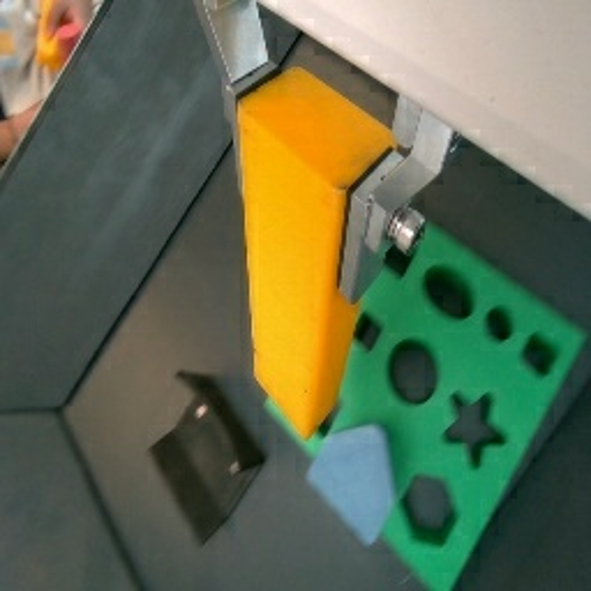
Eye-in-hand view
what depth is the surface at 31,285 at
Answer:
It's roughly 20.8 in from the lens.
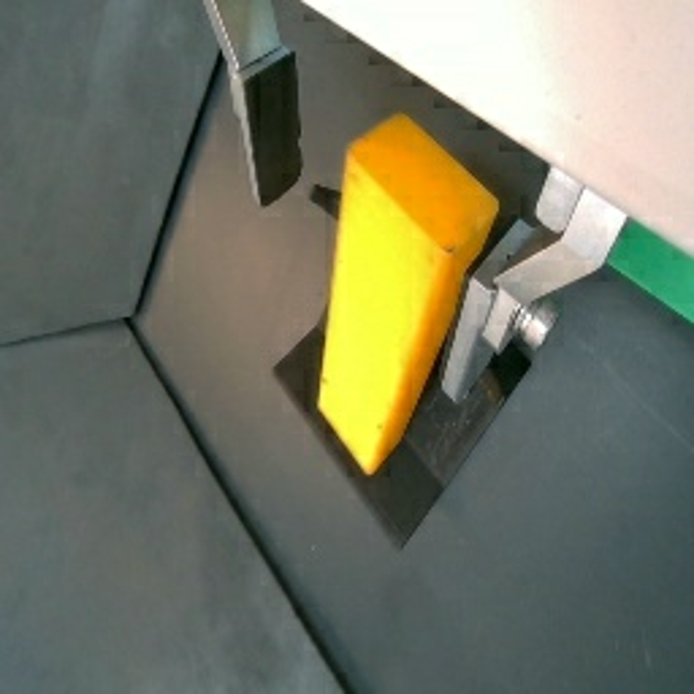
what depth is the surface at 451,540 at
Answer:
It's roughly 10.6 in from the lens.
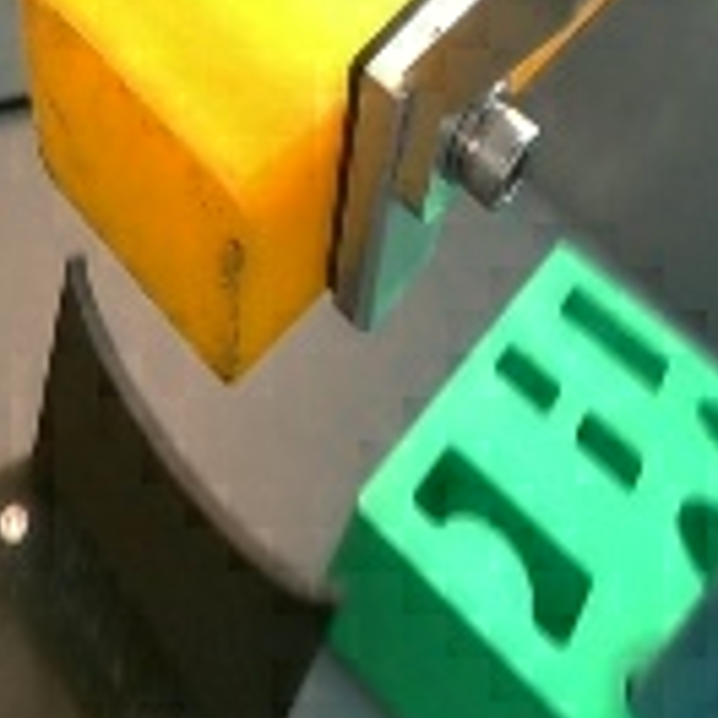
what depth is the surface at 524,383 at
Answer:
It's roughly 15.7 in from the lens.
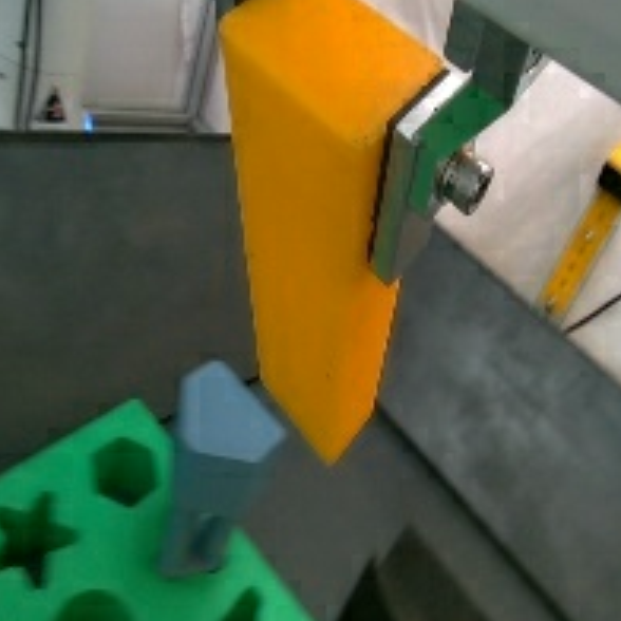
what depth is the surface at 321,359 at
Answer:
It's roughly 7.1 in from the lens.
